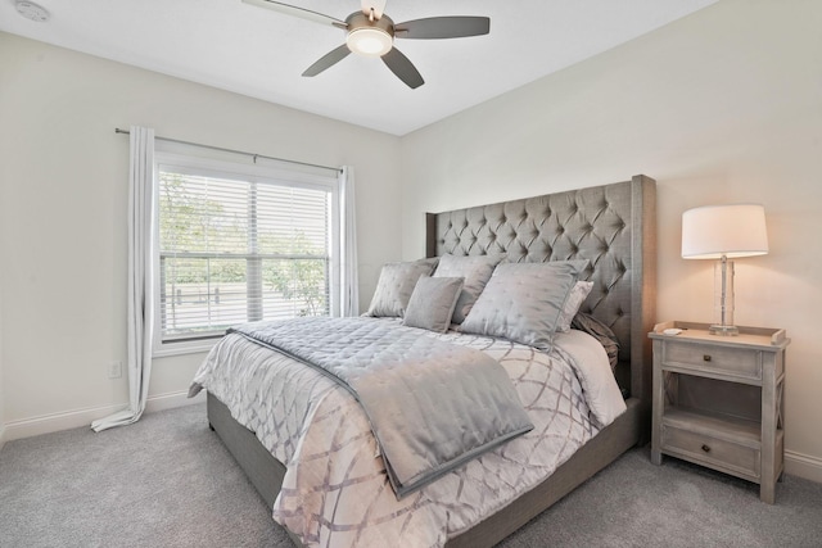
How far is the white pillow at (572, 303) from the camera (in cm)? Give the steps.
Edges: (586, 281), (557, 332)
Actual size ≈ 36.1 cm
Size in pixels = sqrt((586 - 557)^2 + (332 - 281)^2) = 59 px
Focal length ≈ 380 px
Depth = focal length * actual size / size in pixels = 380 * 36.1 / 59 = 232.5 cm
